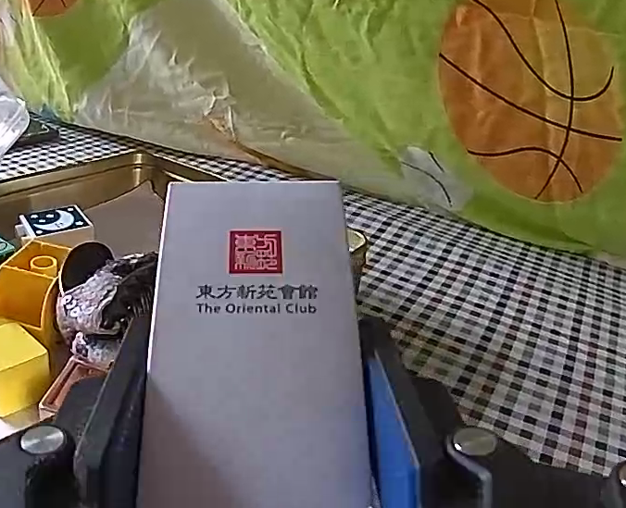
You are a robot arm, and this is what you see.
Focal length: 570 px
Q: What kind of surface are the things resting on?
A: They are on a surface covered with a black and white checked cloth.
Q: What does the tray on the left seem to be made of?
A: It seems to be made of shiny gold-coloured metal.
Q: Point column 392, row 427 vs point column 534, row 241, which is nearer the lens?
A: Point column 392, row 427, by the look of it.
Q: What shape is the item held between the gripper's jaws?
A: It is a tall rectangular box.
Q: Could you check which is nearer to the camera, point column 438, row 18 or point column 149, row 86?
A: That would be point column 438, row 18.
Q: Of the white card box @ column 256, row 344 and the tray @ column 98, row 173, which has the smaller depth?
A: I'd say the white card box.
Q: Does the camera see point column 323, row 118 from a shorter distance than point column 528, row 291?
A: No
